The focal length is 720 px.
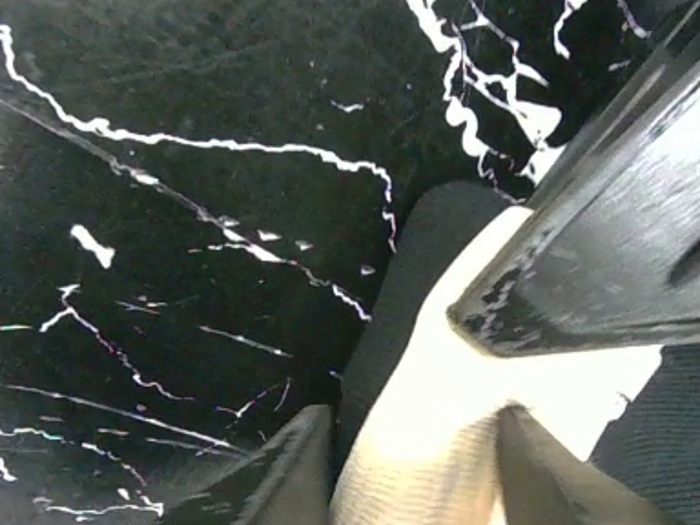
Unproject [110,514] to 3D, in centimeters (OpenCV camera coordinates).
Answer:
(-4.6, 4.9, 13.8)

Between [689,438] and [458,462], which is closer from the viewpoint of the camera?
[458,462]

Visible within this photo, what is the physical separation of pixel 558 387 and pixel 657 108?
0.053m

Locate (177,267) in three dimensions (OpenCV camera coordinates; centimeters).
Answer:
(-3.0, 0.1, 13.1)

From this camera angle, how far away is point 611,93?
0.160 meters

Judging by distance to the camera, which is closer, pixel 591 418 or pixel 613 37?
pixel 591 418

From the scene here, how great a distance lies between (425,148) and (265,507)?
8.2 cm

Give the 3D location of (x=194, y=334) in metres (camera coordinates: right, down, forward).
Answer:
(-0.029, 0.014, 0.136)

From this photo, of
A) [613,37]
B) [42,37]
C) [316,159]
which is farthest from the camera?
[613,37]

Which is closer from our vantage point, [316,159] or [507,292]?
[507,292]

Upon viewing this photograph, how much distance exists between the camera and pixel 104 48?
118mm

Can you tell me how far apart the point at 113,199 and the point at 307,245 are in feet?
0.117

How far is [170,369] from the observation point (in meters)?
0.135

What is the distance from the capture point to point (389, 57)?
0.137 meters

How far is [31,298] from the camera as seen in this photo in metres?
0.123

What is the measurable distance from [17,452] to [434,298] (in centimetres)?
7.9

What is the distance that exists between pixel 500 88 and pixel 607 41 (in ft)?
0.098

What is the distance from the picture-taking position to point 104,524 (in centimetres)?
13.8

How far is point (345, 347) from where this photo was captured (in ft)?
0.491

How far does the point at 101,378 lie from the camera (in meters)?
0.131

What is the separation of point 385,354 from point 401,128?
4.4 centimetres

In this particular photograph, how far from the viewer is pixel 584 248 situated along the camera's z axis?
0.365 feet

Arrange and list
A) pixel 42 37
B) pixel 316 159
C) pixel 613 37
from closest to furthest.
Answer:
pixel 42 37 < pixel 316 159 < pixel 613 37
